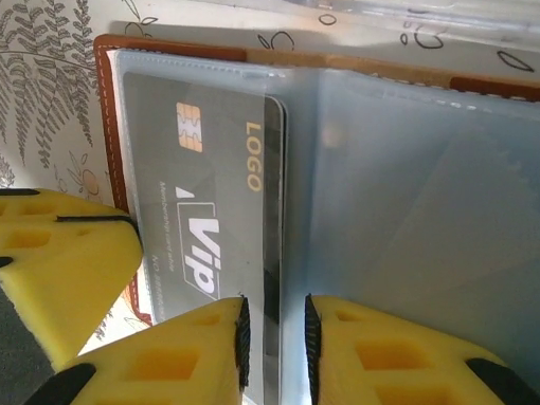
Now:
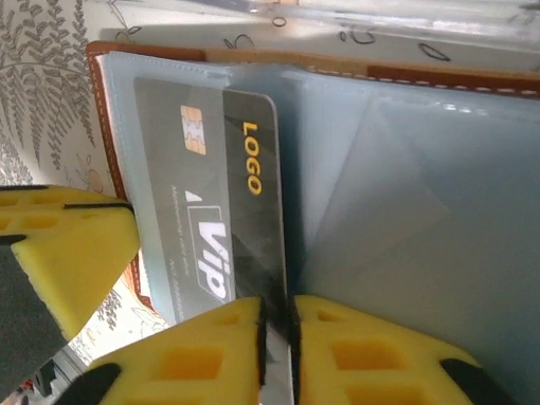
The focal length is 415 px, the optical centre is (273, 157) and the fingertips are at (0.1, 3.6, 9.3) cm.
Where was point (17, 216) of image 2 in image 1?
[3, 231]
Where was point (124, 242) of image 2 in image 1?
[124, 262]
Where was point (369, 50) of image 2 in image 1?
[435, 55]
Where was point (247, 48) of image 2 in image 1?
[287, 47]
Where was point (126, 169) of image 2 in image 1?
[129, 174]
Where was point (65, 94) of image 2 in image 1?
[59, 87]
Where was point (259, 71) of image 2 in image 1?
[307, 75]
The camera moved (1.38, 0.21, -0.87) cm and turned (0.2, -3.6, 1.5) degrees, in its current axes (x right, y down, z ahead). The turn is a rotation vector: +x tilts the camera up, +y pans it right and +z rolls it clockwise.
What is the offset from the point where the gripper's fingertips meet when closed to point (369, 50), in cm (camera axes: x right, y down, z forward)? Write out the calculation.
Match in image 1: (435, 55)
Lens distortion: small
Corrected for the turn = (435, 55) rotated by (-0.2, 3.6, -1.5) degrees = (463, 49)
Parallax in x = 463 - 369 = 94 px
Pixels from centre = 463 - 273 = 190 px
Depth = (focal length * move right - pixels from centre * move ahead) / parallax = (415 * 1.38 - 190 * (-0.87)) / 94 = (572.7 - (-165.3)) / 94 = 738 / 94 = 7.9 cm
Right of the camera = (x - centre x) * depth / focal length = (369 - 273) * 7.9 / 415 = 1.8 cm
Down from the camera = (y - centre y) * depth / focal length = (50 - 157) * 7.9 / 415 = -2.0 cm
Offset = (right, down, depth) - fingertips = (1.8, -2.0, 7.9) - (0.1, 3.6, 9.3) = (1.7, -5.6, -1.4) cm
Between the fingers? no
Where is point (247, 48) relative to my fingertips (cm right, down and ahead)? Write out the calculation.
Match in image 1: (287, 47)
Lens distortion: small
Corrected for the turn = (287, 47) rotated by (-0.2, 3.6, -1.5) degrees = (310, 47)
Parallax in x = 310 - 247 = 63 px
Pixels from centre = 310 - 273 = 37 px
Depth = (focal length * move right - pixels from centre * move ahead) / parallax = (415 * 1.38 - 37 * (-0.87)) / 63 = (572.7 - (-32.19)) / 63 = 604.89 / 63 = 9.6 cm
Right of the camera = (x - centre x) * depth / focal length = (247 - 273) * 9.6 / 415 = -0.6 cm
Down from the camera = (y - centre y) * depth / focal length = (48 - 157) * 9.6 / 415 = -2.5 cm
Offset = (right, down, depth) - fingertips = (-0.6, -2.5, 9.6) - (0.1, 3.6, 9.3) = (-0.7, -6.1, 0.3) cm
Between the fingers? no
